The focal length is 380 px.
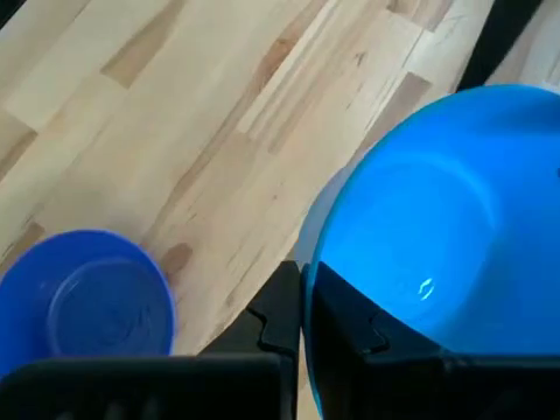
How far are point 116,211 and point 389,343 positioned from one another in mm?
261

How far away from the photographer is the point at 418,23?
306 mm

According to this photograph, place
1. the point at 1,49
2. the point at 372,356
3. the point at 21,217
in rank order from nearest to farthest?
1. the point at 372,356
2. the point at 21,217
3. the point at 1,49

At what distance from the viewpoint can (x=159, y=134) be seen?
293 mm

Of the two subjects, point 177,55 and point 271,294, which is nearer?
point 271,294

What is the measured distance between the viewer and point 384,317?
0.072 meters

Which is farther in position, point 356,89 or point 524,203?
point 356,89

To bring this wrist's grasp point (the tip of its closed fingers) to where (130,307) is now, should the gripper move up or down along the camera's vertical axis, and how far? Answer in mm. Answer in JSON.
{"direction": "down", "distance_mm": 50}

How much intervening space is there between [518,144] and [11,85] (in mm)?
364

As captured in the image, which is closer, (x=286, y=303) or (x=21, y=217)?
(x=286, y=303)

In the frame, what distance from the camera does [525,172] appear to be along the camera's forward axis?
0.449ft

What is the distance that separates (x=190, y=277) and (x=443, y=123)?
200mm

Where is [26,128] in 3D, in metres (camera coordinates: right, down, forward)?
(-0.206, -0.066, 0.299)

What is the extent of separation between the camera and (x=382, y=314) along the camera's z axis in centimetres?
7.3

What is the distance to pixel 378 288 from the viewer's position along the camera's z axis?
0.139m

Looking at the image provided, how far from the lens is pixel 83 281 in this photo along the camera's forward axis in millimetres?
267

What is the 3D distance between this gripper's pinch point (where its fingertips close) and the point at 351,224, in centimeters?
3.3

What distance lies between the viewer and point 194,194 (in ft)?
0.924

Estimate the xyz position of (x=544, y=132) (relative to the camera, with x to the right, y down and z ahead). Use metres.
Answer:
(0.086, -0.025, 0.126)

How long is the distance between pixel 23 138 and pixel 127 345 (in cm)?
18.7

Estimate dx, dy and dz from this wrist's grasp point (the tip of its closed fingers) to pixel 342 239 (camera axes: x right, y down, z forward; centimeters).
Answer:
(1.5, -0.9, 2.4)

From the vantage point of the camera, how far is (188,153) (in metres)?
0.289

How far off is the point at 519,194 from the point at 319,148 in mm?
161

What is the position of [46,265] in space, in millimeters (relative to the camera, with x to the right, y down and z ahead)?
(-158, 37, 249)

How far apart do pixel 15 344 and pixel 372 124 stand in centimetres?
28.8

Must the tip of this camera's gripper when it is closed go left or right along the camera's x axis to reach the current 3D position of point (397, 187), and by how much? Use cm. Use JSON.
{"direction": "right", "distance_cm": 3.5}

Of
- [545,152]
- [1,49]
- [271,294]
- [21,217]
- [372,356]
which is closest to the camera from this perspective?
[372,356]
